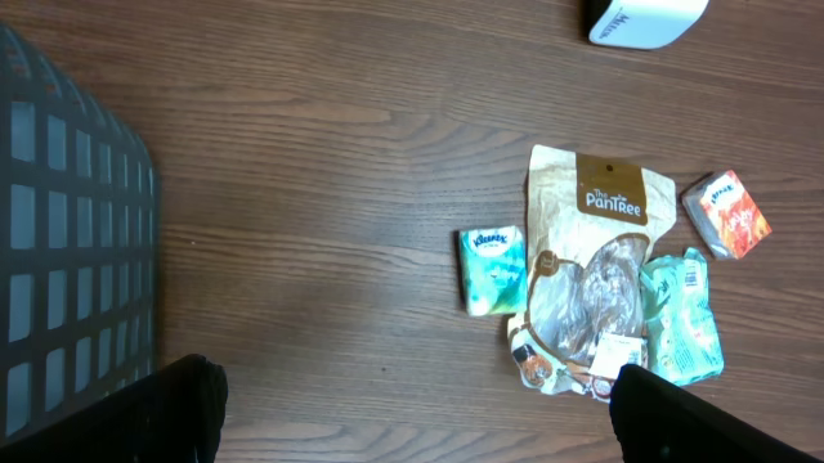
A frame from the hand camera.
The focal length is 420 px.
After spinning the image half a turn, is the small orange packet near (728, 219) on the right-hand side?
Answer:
No.
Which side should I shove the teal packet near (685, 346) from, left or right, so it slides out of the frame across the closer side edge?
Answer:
Left.
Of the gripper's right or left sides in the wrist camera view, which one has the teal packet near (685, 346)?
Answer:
Right.
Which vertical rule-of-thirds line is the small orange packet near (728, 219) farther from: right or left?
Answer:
Left.
